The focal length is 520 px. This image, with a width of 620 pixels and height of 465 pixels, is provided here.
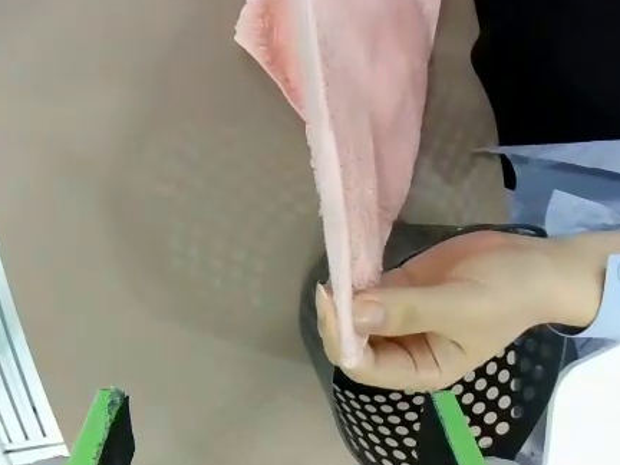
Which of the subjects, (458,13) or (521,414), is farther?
(458,13)

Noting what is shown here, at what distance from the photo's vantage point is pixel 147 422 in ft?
1.784

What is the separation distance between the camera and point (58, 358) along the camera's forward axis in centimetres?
50.6

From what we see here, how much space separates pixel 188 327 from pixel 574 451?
0.699m

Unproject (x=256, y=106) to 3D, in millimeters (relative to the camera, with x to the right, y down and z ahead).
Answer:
(-55, -131, 526)

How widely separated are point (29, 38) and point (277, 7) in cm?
25.9

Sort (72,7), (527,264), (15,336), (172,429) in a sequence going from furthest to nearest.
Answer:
1. (15,336)
2. (172,429)
3. (72,7)
4. (527,264)

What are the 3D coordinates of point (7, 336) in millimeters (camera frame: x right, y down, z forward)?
(-414, 142, 617)

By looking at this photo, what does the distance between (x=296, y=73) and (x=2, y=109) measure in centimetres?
30.8

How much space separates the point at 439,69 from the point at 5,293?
626 millimetres

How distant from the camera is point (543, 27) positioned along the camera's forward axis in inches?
19.41

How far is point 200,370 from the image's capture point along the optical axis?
552 millimetres

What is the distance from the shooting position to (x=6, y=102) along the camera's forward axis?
0.455 m

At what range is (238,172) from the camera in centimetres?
53.1

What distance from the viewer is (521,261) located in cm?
26.4

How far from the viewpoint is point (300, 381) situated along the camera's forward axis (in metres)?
0.584

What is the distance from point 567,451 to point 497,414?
432 mm

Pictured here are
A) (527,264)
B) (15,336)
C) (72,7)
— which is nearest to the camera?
(527,264)

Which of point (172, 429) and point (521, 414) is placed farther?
point (172, 429)

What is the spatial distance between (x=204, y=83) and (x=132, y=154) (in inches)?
4.05

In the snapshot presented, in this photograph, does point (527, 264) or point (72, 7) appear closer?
point (527, 264)

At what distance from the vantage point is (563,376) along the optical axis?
28.55 inches

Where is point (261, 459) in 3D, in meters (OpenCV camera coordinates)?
(-0.055, 0.278, 0.588)
